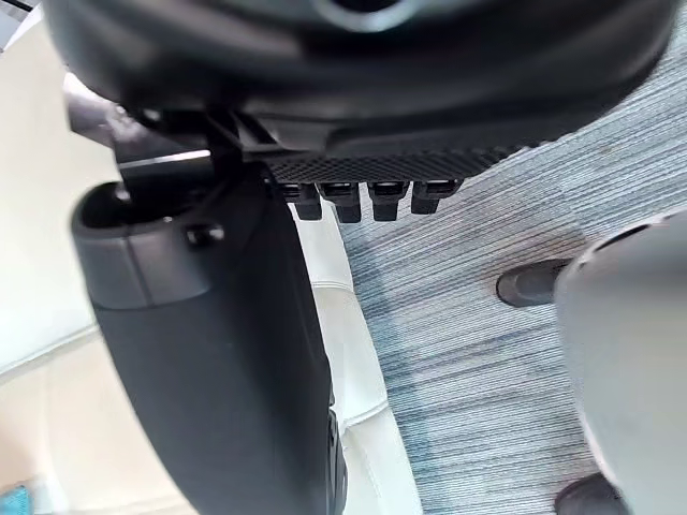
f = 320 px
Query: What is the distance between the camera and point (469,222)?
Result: Estimated at 22.2 inches.
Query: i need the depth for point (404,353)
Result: Depth: 22.8 inches.
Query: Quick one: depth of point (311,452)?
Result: That's 2.5 inches.
